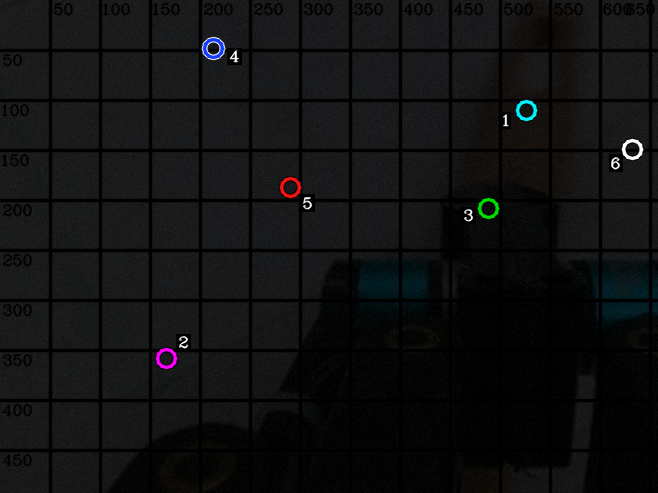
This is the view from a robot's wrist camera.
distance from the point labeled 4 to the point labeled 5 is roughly two inches
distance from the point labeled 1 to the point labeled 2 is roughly four inches
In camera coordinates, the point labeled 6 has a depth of six inches.
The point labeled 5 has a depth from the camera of six inches.
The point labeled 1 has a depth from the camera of six inches.
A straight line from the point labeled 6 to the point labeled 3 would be three inches long.
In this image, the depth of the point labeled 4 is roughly seven inches.
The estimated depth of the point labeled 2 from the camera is six inches.
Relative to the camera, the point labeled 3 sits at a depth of four inches.
